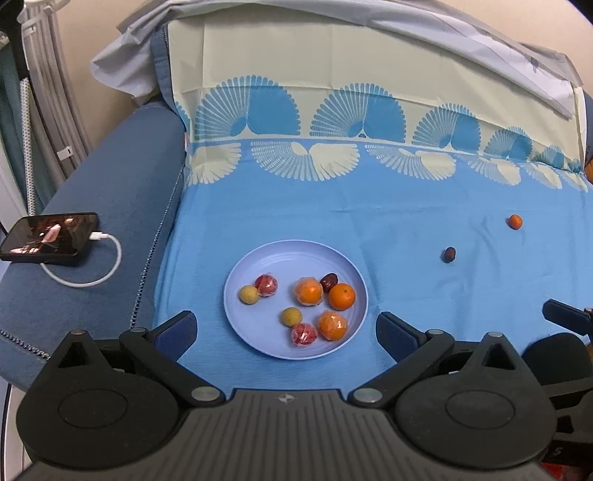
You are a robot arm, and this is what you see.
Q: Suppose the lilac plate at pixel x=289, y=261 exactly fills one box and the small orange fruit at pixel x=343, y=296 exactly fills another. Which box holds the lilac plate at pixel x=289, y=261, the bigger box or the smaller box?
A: the bigger box
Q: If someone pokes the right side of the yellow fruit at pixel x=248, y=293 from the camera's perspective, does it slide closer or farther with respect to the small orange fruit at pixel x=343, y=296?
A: farther
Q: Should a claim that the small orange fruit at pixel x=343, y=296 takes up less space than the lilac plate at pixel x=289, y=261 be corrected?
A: no
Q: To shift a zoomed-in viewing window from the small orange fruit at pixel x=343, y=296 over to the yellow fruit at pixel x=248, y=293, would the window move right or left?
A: left
